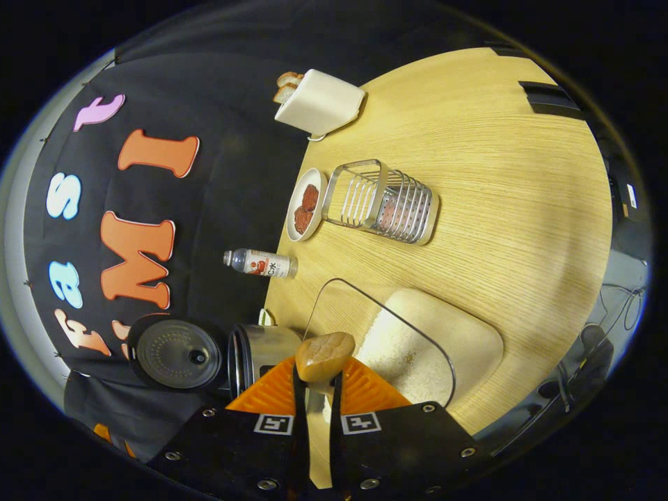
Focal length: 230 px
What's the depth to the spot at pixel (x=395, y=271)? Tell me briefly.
Depth: 275 millimeters.
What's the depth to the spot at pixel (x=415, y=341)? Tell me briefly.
Depth: 186 millimeters.
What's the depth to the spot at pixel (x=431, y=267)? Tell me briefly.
Depth: 230 millimeters.
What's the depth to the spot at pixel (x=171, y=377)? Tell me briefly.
Depth: 319 millimeters.
